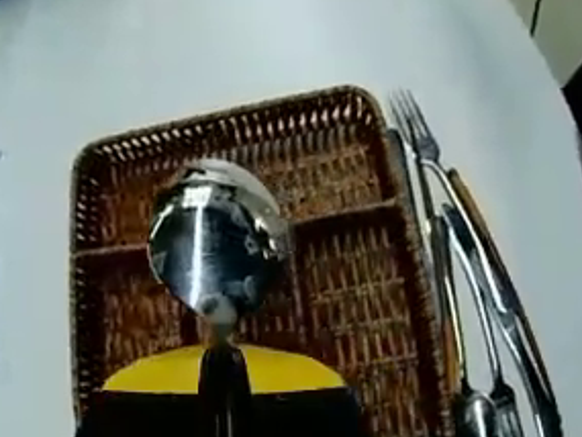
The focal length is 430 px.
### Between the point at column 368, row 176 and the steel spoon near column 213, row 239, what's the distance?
9.1 inches

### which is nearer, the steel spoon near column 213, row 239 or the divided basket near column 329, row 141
The steel spoon

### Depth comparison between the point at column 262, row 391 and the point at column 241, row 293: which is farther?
The point at column 241, row 293

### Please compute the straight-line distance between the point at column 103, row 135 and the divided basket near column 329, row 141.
8.7 inches

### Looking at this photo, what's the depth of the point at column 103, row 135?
15.3 inches

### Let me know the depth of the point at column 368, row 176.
13.5 inches

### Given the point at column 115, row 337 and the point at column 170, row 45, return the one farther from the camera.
The point at column 170, row 45

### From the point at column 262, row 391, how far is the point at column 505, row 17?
17.8 inches

